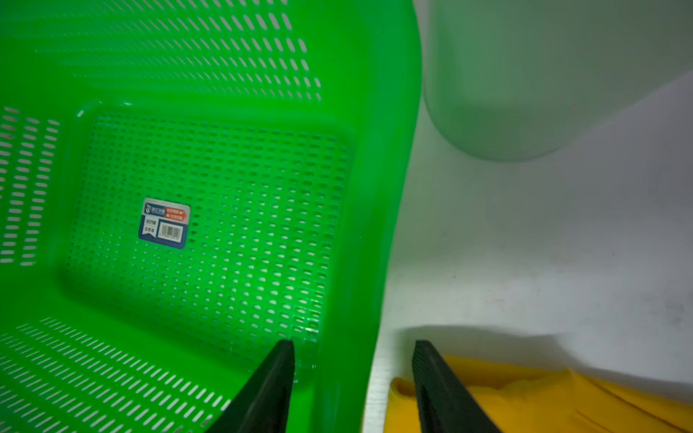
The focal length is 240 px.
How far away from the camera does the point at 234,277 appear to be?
18.9 cm

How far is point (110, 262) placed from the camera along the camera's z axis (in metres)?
0.22

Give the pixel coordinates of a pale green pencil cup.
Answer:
(506, 94)

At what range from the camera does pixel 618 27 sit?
2.35 inches

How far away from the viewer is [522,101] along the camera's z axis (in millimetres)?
96

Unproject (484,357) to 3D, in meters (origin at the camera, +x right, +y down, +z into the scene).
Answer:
(0.083, 0.080, 0.146)

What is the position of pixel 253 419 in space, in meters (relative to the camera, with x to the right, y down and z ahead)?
(-0.024, 0.048, 0.062)

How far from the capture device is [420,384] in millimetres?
90

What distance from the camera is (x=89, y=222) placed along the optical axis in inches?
9.17

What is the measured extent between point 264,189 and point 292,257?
0.05m

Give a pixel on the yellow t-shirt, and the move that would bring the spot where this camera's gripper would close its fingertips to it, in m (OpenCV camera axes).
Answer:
(525, 397), offset (0.088, 0.034, 0.026)

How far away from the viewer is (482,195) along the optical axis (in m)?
0.15

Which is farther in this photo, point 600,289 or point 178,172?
point 178,172

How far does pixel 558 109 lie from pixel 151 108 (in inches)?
11.56

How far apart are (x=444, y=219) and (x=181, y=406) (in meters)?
0.19

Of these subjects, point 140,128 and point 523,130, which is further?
point 140,128

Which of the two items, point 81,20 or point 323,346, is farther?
point 81,20

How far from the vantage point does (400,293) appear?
16.0 centimetres
